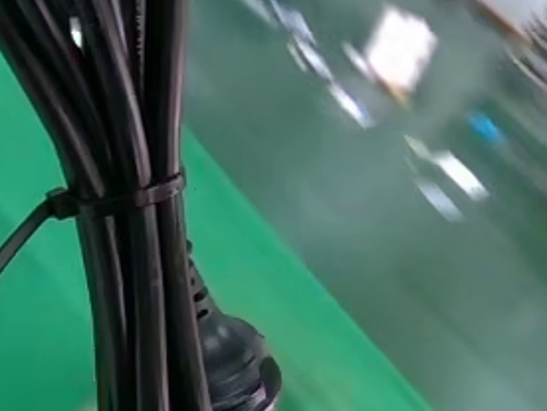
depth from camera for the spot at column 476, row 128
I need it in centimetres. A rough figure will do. about 469 centimetres
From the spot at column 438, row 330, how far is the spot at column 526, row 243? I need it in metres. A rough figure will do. about 1.28 metres
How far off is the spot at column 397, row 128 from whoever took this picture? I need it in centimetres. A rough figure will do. about 391 centimetres
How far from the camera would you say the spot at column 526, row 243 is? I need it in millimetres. about 3869 millimetres
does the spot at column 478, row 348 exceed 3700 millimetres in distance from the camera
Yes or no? no
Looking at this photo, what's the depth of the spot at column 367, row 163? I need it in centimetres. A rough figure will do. about 342 centimetres
